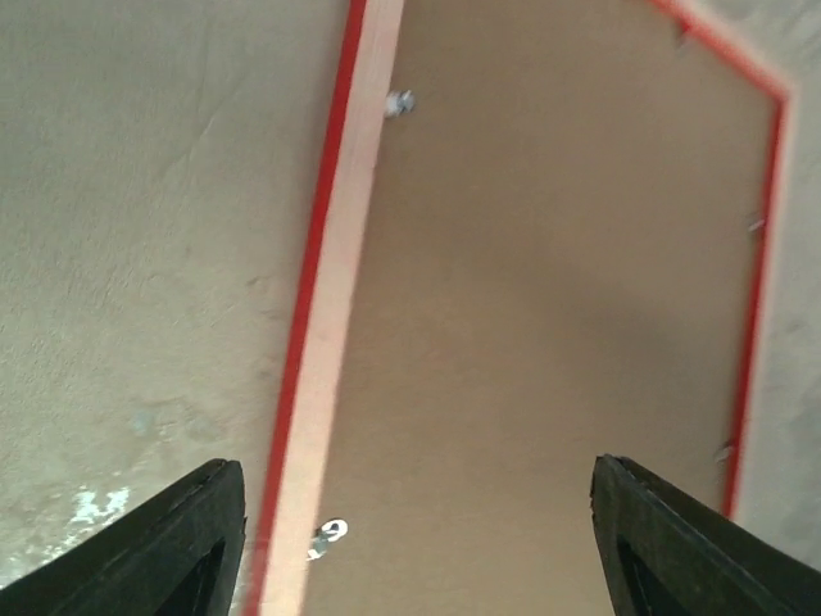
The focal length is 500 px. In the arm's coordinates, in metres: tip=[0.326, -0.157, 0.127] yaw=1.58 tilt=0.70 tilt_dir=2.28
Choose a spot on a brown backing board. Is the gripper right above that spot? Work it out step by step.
Brown backing board: at (552, 300)
Spot straight below the gripper: (260, 397)
Error right in the picture ≈ 0.141 m
Error up in the picture ≈ 0.036 m
Picture right, in the arm's axes = (cos(yaw), sin(yaw)) = (cos(1.58), sin(1.58)) = (-0.009, 1.000)
Picture up, in the arm's axes = (-sin(yaw), cos(yaw)) = (-1.000, -0.009)
Move = error right × picture right + error up × picture up = 0.141 × (-0.009, 1.000) + 0.036 × (-1.000, -0.009) = (-0.037, 0.141) m
New position = tip + move = (0.326, -0.157) + (-0.037, 0.141) = (0.289, -0.016) m
Length of the move = √((-0.037)² + 0.141²) = 0.146 m
Lined up (within 0.02 m)? 0.146 ≥ 0.02, so no
